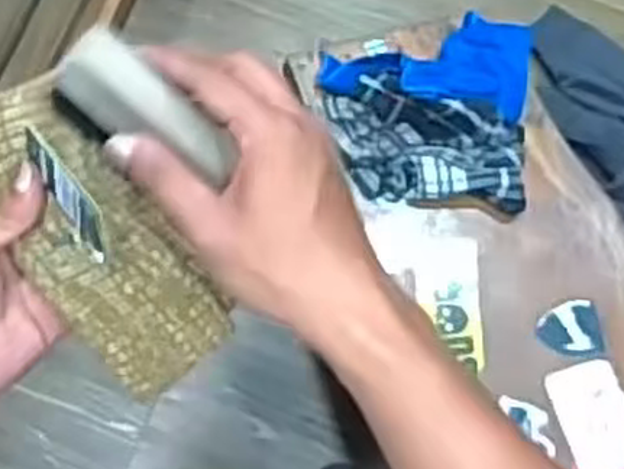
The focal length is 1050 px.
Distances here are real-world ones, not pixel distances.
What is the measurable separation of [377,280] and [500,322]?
2.169 ft

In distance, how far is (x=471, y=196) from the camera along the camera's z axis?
42.86 inches

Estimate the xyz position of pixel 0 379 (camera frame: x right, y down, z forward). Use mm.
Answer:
(-160, 75, 537)

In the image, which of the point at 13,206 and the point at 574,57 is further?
the point at 574,57

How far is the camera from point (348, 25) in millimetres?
1550

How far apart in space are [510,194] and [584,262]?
0.110 m

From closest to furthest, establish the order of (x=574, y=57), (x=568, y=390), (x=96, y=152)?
1. (x=96, y=152)
2. (x=568, y=390)
3. (x=574, y=57)

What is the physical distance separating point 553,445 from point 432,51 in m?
0.417

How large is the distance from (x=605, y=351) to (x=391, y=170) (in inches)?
10.81

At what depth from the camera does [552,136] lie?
1132 millimetres

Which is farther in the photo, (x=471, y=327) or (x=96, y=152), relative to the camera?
(x=471, y=327)

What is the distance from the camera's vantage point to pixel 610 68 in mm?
1650

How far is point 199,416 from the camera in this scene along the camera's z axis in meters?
1.497

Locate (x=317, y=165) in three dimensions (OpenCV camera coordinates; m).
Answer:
(0.002, -0.030, 0.459)

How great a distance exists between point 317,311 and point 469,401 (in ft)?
0.231

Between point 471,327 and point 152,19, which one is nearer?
point 471,327

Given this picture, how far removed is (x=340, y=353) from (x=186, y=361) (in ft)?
0.442

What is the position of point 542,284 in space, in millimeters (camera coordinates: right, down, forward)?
(233, 49, 1108)

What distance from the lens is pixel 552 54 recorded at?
1.644 m

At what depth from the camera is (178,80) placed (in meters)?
0.475

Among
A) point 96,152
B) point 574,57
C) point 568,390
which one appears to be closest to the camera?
point 96,152

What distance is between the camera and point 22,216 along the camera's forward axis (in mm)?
505

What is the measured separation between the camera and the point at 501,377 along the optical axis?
1077 mm
